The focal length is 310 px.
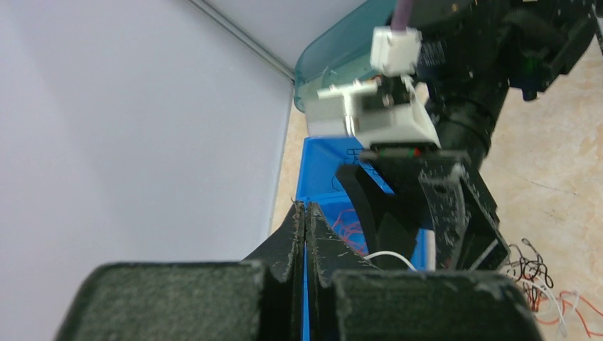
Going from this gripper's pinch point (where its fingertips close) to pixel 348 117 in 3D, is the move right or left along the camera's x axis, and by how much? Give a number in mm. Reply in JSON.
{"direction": "right", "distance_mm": 22}

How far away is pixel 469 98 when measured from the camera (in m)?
0.221

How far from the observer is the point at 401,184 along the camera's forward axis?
0.217 metres

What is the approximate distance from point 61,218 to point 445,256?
0.628 meters

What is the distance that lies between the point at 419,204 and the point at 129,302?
222mm

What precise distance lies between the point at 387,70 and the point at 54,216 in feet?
2.051

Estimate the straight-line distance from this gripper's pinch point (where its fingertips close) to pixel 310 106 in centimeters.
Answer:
6.9

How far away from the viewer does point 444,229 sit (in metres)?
0.187

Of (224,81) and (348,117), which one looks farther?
(224,81)

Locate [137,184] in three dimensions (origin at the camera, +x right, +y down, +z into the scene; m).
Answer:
(-0.356, 0.029, 0.643)

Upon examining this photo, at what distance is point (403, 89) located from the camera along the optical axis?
0.167 m

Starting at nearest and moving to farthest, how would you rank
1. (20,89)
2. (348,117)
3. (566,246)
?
(348,117) < (566,246) < (20,89)

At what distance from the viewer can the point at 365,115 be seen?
16.5cm

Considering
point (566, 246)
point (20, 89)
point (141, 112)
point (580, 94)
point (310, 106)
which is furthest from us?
point (141, 112)

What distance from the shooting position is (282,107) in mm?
1006

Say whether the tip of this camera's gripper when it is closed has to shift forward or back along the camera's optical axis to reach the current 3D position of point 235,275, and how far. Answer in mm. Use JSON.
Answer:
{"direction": "back", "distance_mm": 116}

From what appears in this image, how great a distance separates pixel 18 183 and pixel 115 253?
7.76 inches

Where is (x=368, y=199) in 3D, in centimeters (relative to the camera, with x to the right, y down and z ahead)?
(4.5, 2.1, 22.2)

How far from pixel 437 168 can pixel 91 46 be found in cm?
72.8

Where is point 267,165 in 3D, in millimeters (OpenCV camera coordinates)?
(-118, -16, 915)

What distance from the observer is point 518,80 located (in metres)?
0.242

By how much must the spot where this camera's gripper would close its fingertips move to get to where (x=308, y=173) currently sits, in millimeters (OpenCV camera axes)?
(4, -12, 517)

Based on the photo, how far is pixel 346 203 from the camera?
0.560 meters

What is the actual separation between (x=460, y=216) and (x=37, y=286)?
0.644 meters

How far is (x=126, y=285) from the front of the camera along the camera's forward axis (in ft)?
0.106

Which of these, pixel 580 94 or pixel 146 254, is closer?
pixel 580 94

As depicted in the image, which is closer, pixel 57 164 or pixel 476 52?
pixel 476 52
